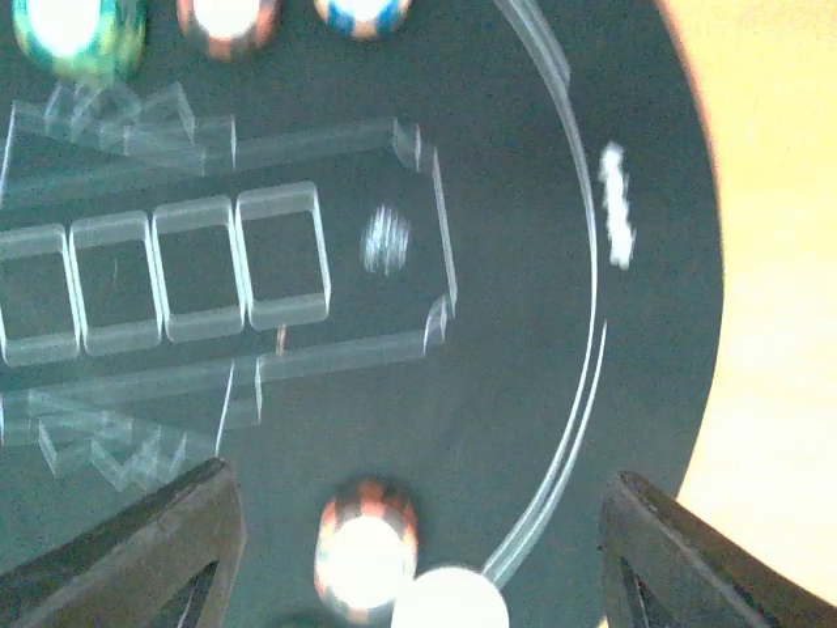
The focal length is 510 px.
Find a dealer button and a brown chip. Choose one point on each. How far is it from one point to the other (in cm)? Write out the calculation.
Dealer button: pixel (447, 606), depth ≈ 20.4 cm
Brown chip: pixel (368, 542), depth ≈ 19.4 cm
Difference across the image ≈ 4.3 cm
Depth difference = 20.4 − 19.4 = 1.0 cm
Straight-line distance = √(difference across the image² + depth difference²) = √(4.3² + 1.0²) = 4.4 cm
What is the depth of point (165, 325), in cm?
20.8
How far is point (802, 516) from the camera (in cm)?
20.4
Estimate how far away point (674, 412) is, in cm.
20.2
